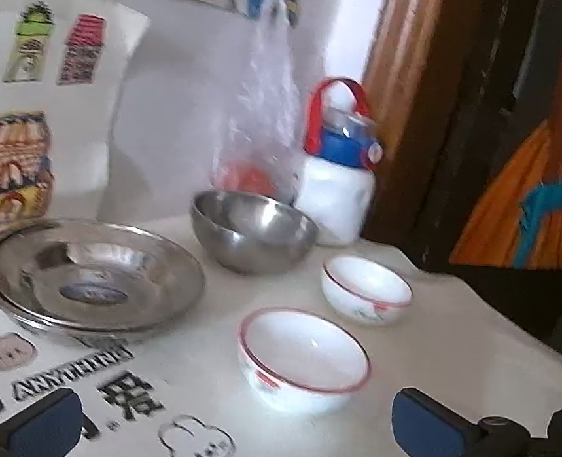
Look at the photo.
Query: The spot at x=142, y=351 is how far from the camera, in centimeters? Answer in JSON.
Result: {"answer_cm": 31.9}
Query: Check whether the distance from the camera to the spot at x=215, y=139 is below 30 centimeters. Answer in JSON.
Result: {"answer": false}
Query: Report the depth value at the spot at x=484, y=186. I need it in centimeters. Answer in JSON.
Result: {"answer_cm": 91.7}
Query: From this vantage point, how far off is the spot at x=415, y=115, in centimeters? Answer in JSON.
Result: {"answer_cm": 66.6}
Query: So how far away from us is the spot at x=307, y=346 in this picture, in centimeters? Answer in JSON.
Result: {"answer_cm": 34.7}
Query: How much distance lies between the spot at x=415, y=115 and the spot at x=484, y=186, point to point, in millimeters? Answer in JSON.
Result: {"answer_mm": 337}
